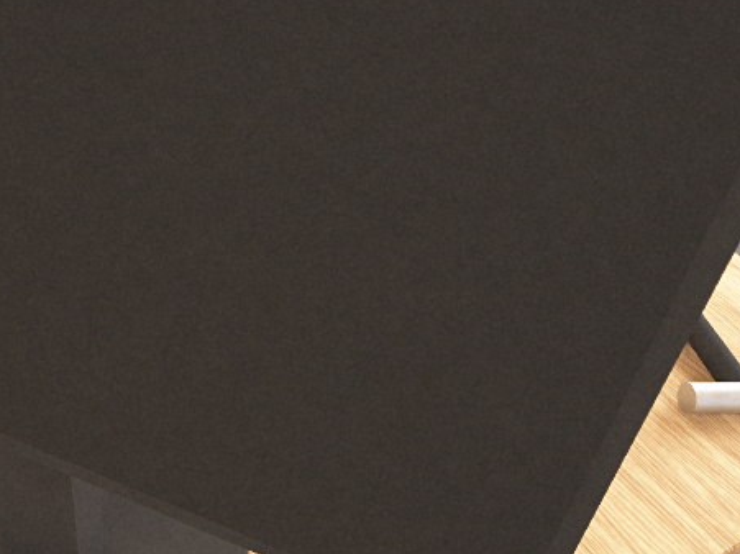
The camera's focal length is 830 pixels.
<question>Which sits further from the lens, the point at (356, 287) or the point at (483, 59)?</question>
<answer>The point at (356, 287)</answer>
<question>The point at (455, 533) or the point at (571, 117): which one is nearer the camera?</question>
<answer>The point at (571, 117)</answer>
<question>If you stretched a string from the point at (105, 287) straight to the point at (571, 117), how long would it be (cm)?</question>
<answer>19.2 cm</answer>
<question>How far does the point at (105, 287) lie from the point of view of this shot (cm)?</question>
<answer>32.4 cm</answer>
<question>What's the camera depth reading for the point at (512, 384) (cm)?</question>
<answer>28.4 cm</answer>
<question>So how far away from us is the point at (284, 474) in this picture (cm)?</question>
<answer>35.0 cm</answer>
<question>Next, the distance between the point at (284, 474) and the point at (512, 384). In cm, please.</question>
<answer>11.8 cm</answer>
